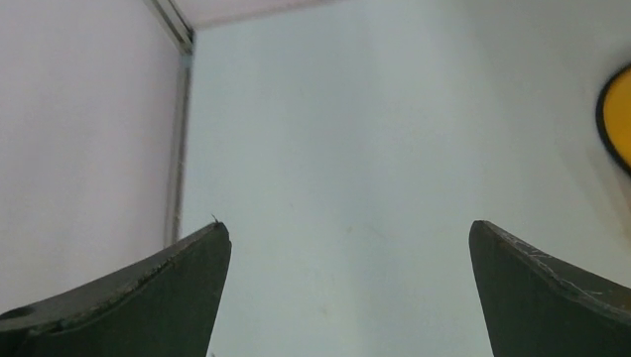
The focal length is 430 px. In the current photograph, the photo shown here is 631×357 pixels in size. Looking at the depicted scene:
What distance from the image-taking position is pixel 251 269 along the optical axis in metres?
0.494

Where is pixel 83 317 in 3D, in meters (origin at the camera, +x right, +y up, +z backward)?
(-0.038, -0.023, -0.074)

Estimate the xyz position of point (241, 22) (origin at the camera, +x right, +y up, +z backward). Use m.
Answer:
(-0.115, 0.247, -0.683)

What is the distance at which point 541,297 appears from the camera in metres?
0.088

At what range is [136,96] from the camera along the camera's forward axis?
0.578m

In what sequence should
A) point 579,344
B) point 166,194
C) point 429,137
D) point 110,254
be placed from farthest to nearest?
point 166,194, point 429,137, point 110,254, point 579,344

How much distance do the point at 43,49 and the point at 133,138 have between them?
14.8cm

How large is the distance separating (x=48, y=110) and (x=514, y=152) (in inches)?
19.42

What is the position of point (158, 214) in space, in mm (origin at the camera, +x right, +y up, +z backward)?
(-199, -46, -560)

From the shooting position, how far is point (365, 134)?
54.1cm

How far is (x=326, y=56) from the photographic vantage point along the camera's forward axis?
2.012 feet

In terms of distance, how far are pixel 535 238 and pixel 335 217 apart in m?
0.221

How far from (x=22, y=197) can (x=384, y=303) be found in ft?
1.133

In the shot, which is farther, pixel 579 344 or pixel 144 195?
pixel 144 195

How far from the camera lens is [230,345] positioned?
1.513 ft

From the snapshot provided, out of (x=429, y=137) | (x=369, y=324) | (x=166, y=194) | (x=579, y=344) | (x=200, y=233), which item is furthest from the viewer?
(x=166, y=194)

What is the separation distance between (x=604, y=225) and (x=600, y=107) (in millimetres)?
154

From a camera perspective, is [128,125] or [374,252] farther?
[128,125]

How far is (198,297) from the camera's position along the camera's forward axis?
0.409 feet

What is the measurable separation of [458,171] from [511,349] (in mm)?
407

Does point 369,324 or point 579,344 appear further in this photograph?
point 369,324

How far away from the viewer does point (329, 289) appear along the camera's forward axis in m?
0.464

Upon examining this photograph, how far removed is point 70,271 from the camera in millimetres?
417
